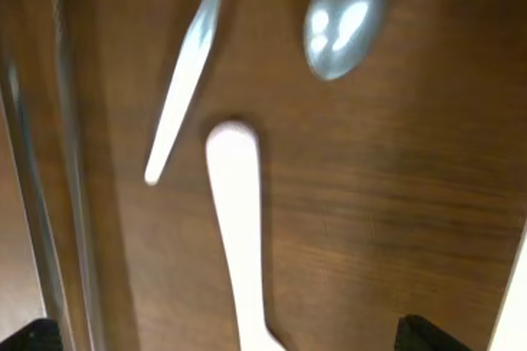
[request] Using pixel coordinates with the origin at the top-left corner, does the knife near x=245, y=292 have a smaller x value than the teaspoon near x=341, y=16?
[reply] yes
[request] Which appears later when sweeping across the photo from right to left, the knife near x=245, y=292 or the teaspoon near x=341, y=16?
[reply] the knife
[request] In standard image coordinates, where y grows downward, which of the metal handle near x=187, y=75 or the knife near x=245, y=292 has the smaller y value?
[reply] the metal handle
